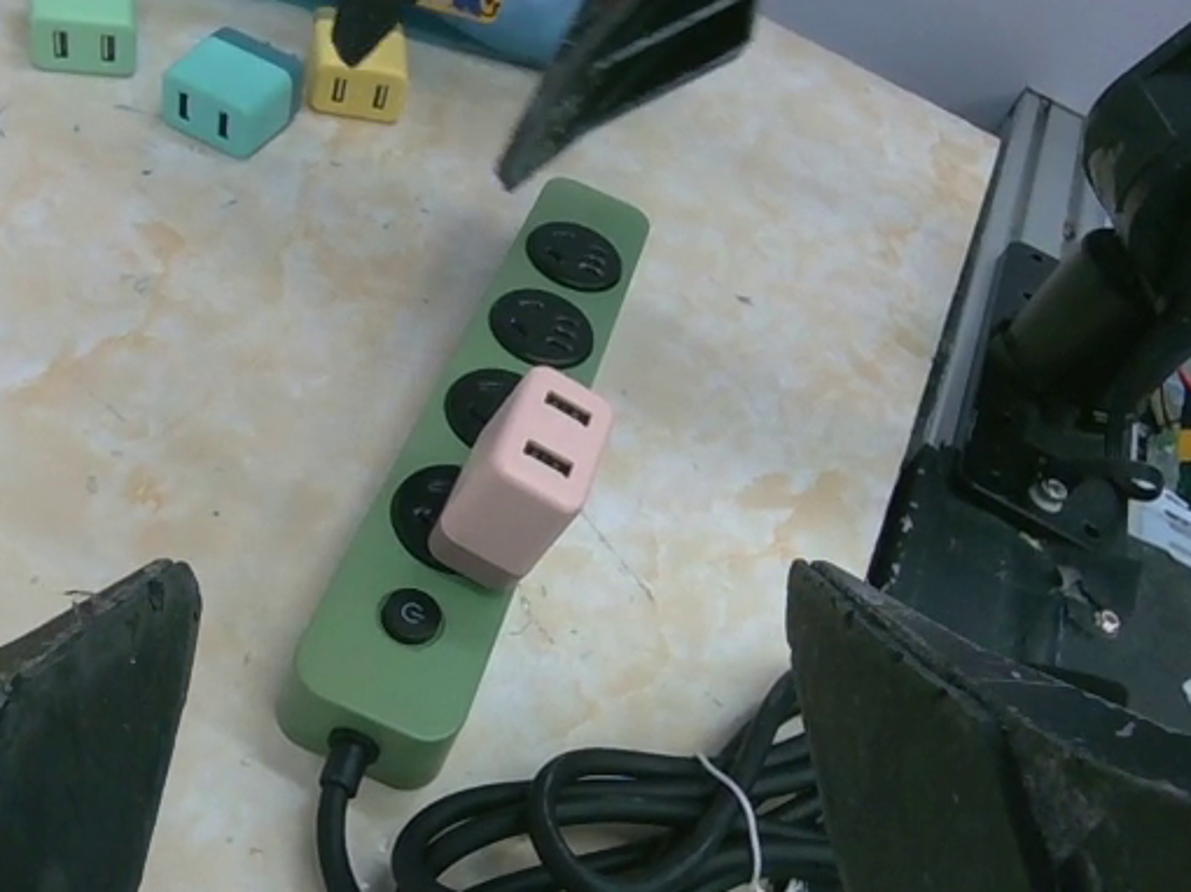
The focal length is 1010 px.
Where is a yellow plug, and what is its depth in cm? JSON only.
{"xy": [358, 92], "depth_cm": 43.3}
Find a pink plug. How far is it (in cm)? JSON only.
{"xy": [542, 442], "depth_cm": 24.3}
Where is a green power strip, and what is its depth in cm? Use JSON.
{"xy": [400, 638], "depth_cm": 25.6}
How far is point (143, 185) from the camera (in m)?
0.380
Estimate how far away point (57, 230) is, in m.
0.354
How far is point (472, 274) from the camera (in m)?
0.399
